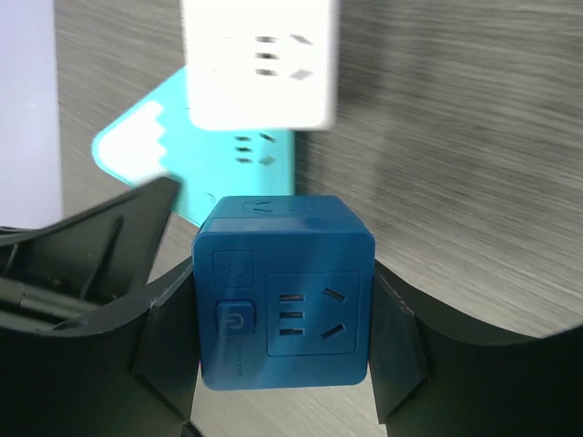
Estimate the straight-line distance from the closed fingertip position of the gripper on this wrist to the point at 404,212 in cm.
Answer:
8.8

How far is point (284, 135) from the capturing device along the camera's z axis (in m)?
0.210

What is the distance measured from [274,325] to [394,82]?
146 millimetres

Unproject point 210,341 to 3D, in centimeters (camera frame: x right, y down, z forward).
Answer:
(-2.6, 3.9, 11.2)

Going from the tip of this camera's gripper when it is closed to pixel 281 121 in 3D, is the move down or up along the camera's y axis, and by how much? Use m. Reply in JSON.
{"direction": "up", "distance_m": 0.061}

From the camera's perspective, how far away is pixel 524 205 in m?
0.167

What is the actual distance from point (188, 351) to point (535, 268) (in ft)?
0.531

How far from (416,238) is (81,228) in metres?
0.187

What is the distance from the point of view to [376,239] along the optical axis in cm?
21.8

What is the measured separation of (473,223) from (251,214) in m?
0.120

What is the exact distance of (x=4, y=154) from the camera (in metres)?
0.458

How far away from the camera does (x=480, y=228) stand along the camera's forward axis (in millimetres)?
181

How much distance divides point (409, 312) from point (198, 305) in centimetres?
6.3

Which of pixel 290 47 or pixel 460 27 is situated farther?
pixel 460 27

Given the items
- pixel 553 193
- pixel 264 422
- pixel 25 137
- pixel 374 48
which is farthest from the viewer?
pixel 25 137

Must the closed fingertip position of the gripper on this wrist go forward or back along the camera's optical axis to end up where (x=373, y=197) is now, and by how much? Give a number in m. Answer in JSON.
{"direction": "forward", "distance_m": 0.064}

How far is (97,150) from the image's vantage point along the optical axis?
20.4 centimetres

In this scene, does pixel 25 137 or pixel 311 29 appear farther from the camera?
pixel 25 137

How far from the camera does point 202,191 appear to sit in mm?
213

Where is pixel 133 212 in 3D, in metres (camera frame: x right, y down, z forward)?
(-0.091, -0.003, 0.202)

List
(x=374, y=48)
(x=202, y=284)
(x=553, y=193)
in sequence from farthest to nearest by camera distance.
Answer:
(x=374, y=48)
(x=553, y=193)
(x=202, y=284)

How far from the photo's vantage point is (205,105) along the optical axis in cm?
15.2

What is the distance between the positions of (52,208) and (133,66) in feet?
1.047

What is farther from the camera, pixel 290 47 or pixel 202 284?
pixel 290 47

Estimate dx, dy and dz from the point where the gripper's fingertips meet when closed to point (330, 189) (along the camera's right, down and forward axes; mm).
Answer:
(27, -36, 81)

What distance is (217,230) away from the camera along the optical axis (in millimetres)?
109

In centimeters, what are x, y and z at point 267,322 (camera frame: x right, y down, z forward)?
(-0.8, 3.3, 11.2)
